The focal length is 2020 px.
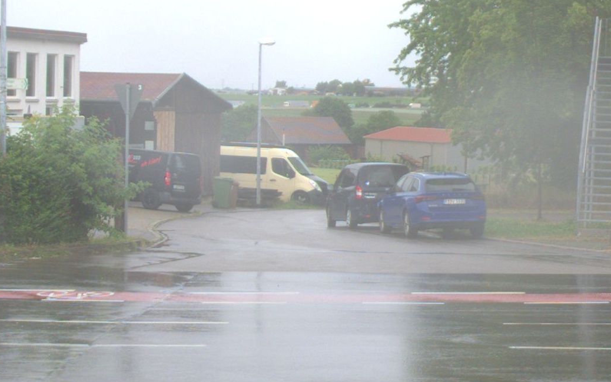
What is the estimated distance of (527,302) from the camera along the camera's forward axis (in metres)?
25.3

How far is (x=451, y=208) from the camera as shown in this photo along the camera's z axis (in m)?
44.6

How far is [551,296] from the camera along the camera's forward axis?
26.2 meters

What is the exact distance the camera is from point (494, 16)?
7462 cm

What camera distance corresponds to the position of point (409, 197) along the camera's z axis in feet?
154
